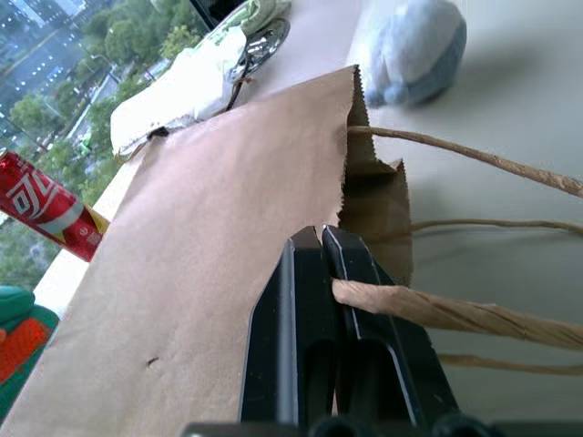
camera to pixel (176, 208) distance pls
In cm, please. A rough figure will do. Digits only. 19
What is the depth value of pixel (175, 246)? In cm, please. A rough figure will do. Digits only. 17
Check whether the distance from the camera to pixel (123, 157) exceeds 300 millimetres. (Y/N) Y.
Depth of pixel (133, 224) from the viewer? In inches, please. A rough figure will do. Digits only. 8
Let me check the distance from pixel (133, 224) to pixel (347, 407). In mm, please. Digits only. 175
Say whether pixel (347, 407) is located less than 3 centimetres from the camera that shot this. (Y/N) N.
